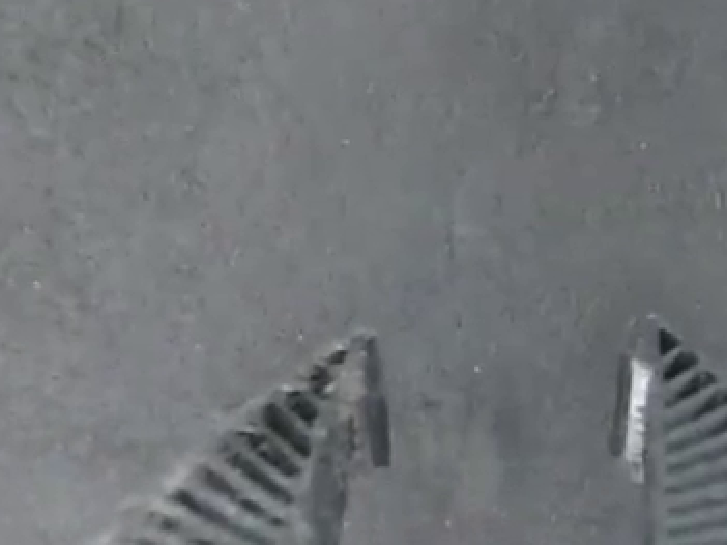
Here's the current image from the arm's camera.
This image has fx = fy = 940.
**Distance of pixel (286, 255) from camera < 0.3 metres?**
yes

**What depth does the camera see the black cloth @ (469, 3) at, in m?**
0.162 metres.

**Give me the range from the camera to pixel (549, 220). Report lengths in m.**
Looks like 0.169 metres.

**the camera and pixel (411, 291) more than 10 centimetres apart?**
yes

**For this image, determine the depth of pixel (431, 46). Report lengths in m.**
Roughly 0.163 metres from the viewpoint.

